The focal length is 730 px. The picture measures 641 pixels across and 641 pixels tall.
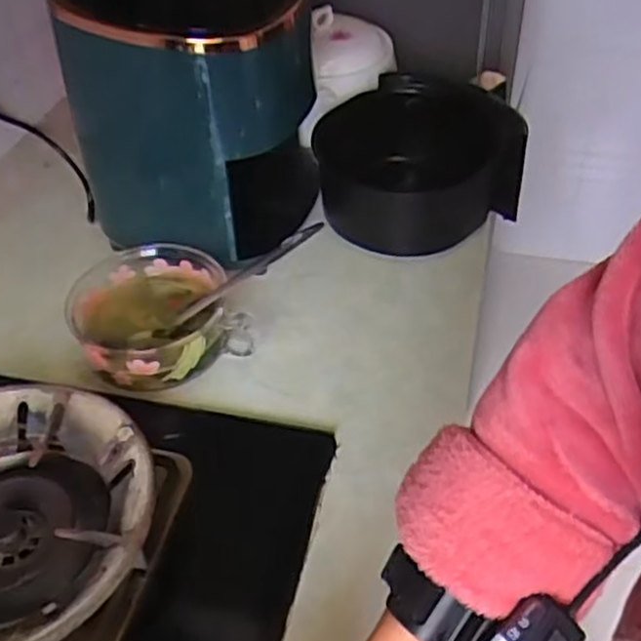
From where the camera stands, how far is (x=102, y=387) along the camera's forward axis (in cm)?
68.3

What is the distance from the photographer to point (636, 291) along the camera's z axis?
0.329 metres

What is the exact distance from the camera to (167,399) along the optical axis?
2.251 feet

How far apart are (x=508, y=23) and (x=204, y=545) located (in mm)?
819

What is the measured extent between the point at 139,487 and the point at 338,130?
0.506 metres

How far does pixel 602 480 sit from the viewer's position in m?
0.360

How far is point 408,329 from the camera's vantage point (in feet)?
2.483

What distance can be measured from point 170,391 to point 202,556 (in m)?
0.439

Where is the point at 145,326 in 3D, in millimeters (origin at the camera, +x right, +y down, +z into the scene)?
(-171, 5, 727)

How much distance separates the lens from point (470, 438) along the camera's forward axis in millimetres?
384

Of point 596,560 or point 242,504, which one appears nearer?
point 596,560

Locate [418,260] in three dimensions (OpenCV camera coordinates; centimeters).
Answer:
(10.9, -6.8, 81.5)

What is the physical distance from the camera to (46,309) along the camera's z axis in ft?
2.702

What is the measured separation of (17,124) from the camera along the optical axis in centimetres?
88.8

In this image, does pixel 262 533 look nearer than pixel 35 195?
No

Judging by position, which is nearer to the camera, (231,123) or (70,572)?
(70,572)

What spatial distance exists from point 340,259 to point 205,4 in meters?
0.411

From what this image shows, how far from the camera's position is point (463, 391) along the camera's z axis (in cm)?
70.7

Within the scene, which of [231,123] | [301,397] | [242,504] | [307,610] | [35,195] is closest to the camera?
[307,610]

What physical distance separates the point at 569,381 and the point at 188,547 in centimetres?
78.7

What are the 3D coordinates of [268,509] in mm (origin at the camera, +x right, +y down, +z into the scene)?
(-71, 261, 1027)

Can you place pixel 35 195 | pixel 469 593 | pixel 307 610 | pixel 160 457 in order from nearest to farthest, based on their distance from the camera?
pixel 469 593 → pixel 307 610 → pixel 160 457 → pixel 35 195

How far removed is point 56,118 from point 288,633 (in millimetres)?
708
